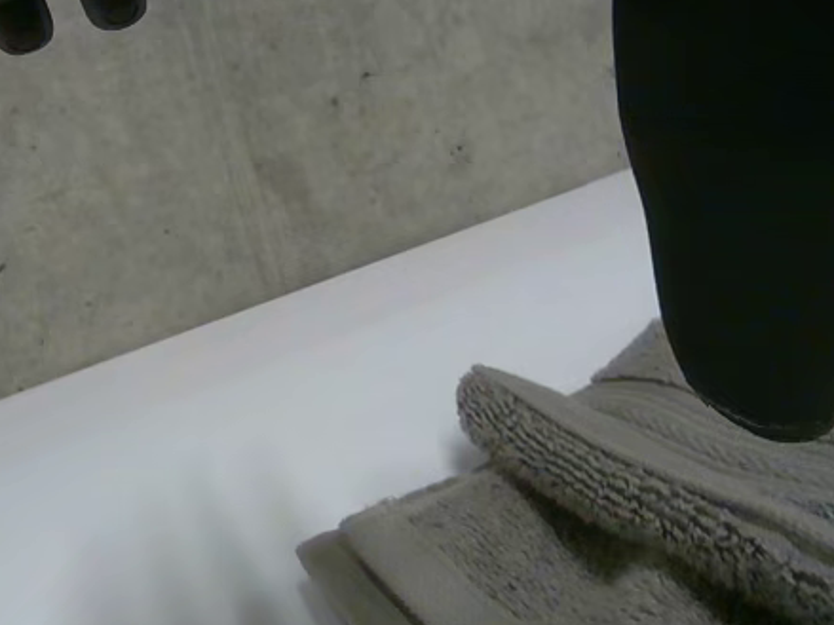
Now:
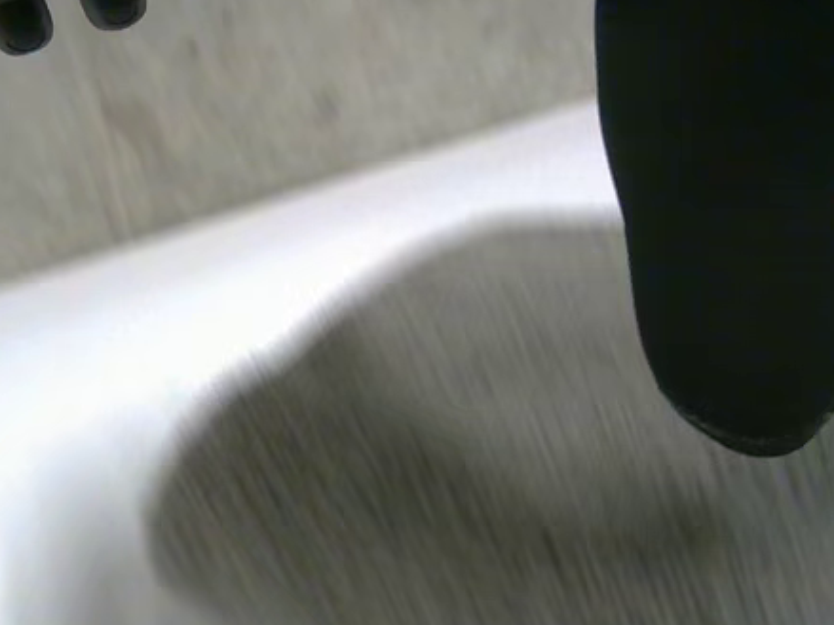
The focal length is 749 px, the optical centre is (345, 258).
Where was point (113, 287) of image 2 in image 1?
[275, 337]
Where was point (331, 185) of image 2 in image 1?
[467, 231]
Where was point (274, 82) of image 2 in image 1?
[411, 134]
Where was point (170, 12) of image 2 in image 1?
[313, 71]
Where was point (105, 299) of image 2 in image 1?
[271, 348]
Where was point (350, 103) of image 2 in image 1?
[482, 150]
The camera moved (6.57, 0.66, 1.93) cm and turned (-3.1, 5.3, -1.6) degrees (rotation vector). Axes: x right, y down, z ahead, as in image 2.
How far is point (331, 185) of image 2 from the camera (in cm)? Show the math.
In image 1: (467, 231)
Lens distortion: small
Corrected for the turn = (467, 231) rotated by (3.1, -5.3, 1.6) degrees = (398, 193)
Disparity in x = 398 - 331 = 67 px
Pixels from centre = 398 - 345 = 53 px
Depth = (focal length * move right - pixels from centre * move ahead) / disparity = (749 * 6.57 - 53 * 1.93) / 67 = (4920.93 - 102.29) / 67 = 4818.64 / 67 = 71.9 cm
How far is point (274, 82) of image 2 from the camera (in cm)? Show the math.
In image 1: (411, 134)
Lens distortion: small
Corrected for the turn = (411, 134) rotated by (3.1, -5.3, 1.6) degrees = (346, 93)
Disparity in x = 346 - 274 = 72 px
Pixels from centre = 346 - 345 = 1 px
Depth = (focal length * move right - pixels from centre * move ahead) / disparity = (749 * 6.57 - 1 * 1.93) / 72 = (4920.93 - 1.93) / 72 = 4919 / 72 = 68.3 cm
